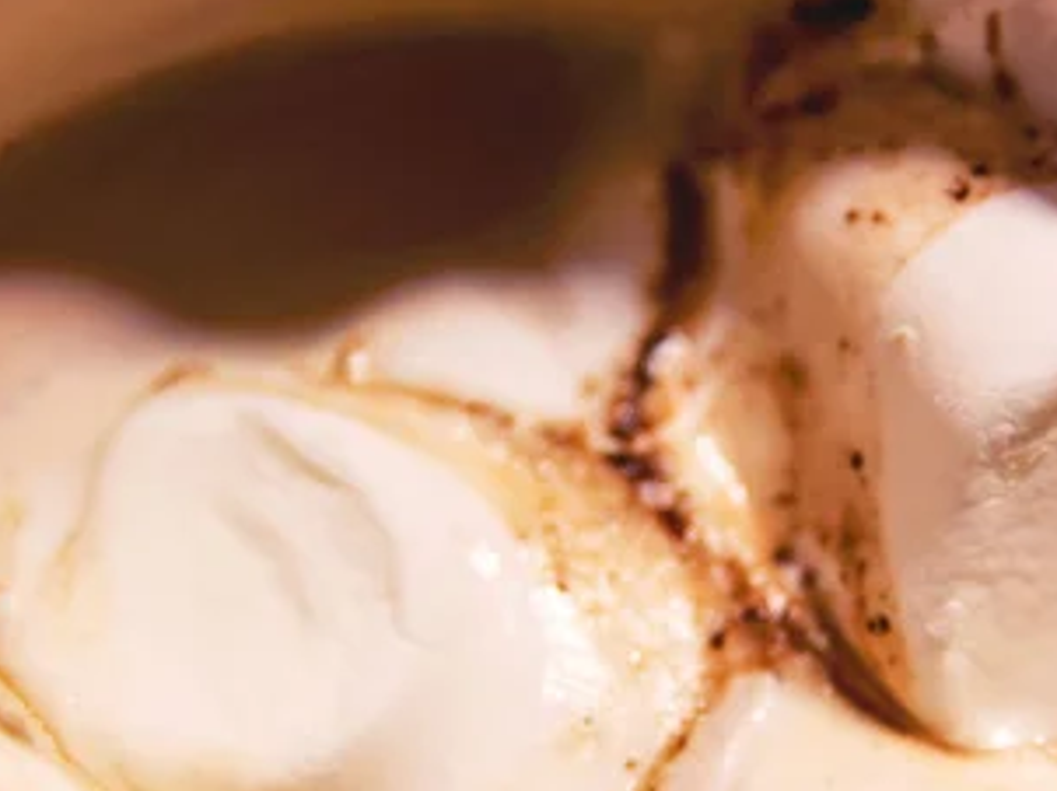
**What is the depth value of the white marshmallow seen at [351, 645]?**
about 15.8cm

